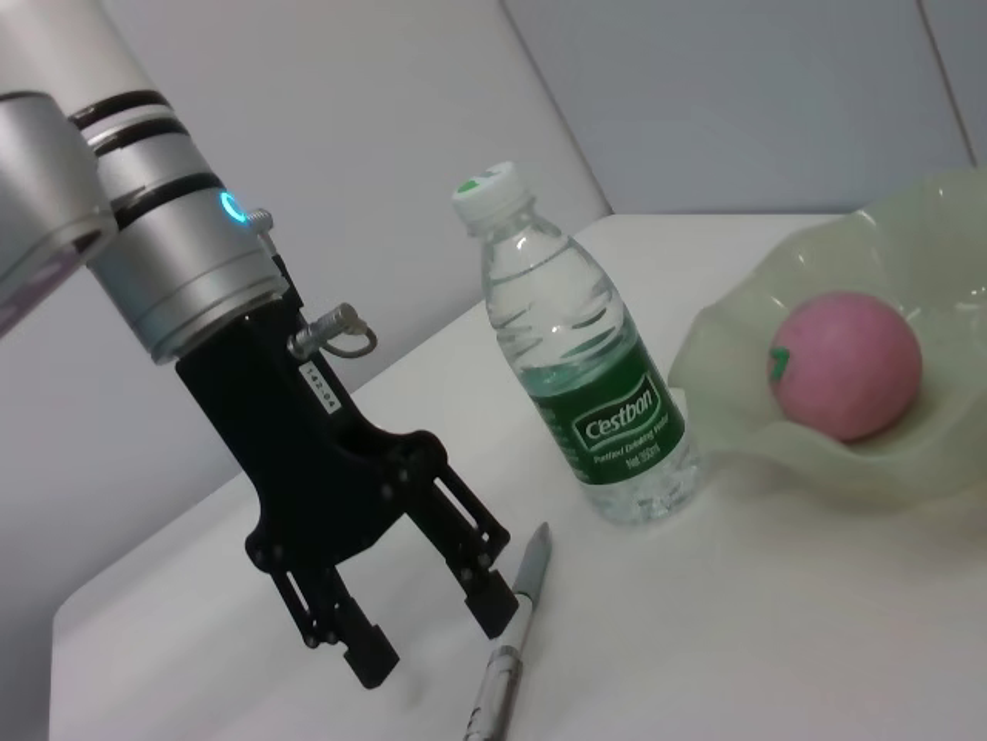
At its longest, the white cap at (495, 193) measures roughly 3.1 centimetres.
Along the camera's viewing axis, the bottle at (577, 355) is 40.9 centimetres out.
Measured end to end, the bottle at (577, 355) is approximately 18.0 centimetres.
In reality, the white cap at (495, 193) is 2.2 centimetres wide.
